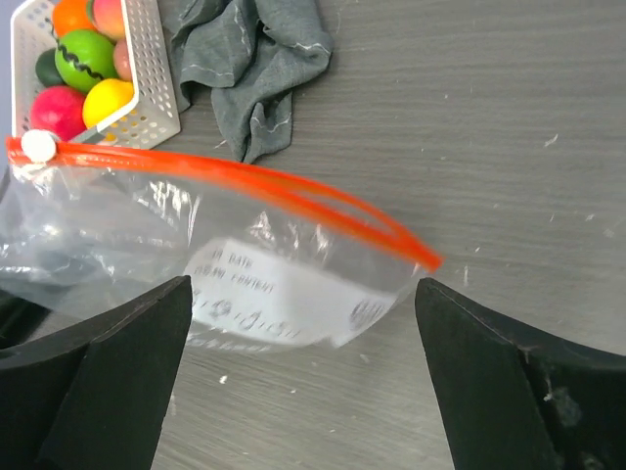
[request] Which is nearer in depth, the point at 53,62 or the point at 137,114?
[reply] the point at 137,114
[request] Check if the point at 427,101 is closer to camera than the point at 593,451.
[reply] nope
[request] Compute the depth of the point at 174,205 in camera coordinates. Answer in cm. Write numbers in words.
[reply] twenty-one centimetres
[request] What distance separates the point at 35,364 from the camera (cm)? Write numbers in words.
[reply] seven centimetres
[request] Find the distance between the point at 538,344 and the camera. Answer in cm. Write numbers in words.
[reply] eight centimetres
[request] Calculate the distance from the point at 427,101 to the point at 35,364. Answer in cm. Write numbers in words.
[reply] thirty-eight centimetres
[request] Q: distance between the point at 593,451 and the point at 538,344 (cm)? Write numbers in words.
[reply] two centimetres
